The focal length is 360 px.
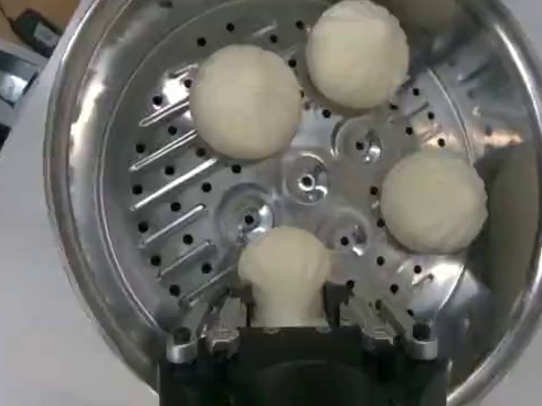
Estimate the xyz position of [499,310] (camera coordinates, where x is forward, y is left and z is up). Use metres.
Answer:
(0.205, -0.132, -0.062)

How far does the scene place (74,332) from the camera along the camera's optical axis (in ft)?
1.161

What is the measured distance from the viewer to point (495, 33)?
223 millimetres

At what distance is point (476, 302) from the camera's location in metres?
0.223

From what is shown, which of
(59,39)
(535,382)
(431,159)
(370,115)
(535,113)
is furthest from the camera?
(59,39)

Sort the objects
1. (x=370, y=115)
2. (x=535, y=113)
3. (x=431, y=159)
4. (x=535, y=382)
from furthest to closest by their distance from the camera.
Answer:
(x=535, y=382) → (x=370, y=115) → (x=431, y=159) → (x=535, y=113)

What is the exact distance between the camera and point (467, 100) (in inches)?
10.55

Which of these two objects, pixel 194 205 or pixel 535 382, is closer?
pixel 194 205

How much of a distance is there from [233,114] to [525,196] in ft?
0.609

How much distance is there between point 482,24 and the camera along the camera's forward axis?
22.7 cm

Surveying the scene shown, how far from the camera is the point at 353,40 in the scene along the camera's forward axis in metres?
0.240

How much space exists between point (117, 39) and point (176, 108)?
5.6 cm

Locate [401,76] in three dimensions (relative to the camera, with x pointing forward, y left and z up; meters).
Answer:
(0.254, -0.092, 0.089)

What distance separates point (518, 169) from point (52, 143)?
0.876ft

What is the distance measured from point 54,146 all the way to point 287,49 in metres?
0.179

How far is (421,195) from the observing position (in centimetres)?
24.2

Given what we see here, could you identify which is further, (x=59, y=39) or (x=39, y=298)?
(x=59, y=39)

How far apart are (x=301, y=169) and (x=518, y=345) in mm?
167

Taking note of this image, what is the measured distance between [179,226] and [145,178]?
0.040 meters

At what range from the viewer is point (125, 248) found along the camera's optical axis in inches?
8.94

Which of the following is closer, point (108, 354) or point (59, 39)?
point (108, 354)

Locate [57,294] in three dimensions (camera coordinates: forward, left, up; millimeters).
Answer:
(356, 213, -91)

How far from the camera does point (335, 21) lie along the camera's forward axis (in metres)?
0.243
